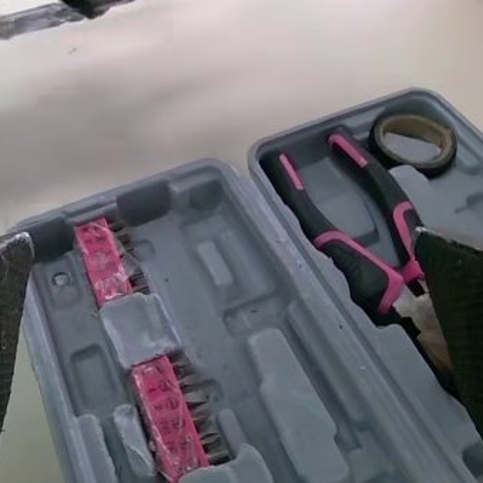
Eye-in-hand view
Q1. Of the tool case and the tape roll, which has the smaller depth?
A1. The tool case

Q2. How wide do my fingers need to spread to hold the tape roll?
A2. 0.046 m

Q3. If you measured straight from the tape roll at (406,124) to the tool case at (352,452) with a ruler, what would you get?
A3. 0.185 m

